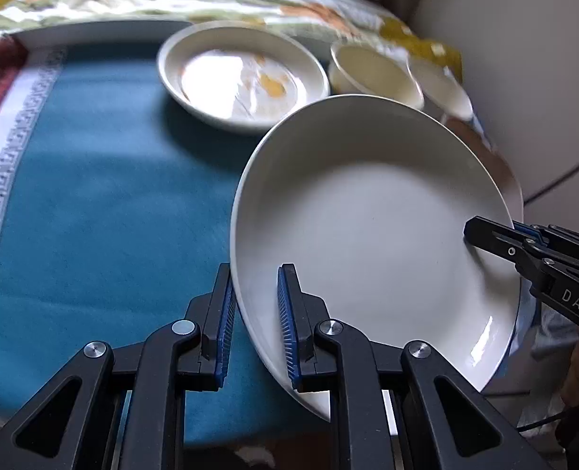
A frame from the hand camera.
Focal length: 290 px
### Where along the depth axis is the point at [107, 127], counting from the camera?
22.3 cm.

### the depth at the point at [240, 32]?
29.8 cm.

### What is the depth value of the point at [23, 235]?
16.3 cm.

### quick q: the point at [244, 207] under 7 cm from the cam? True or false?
False.

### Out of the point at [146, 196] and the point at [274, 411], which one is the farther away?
The point at [146, 196].

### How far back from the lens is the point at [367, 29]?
88.4 cm.

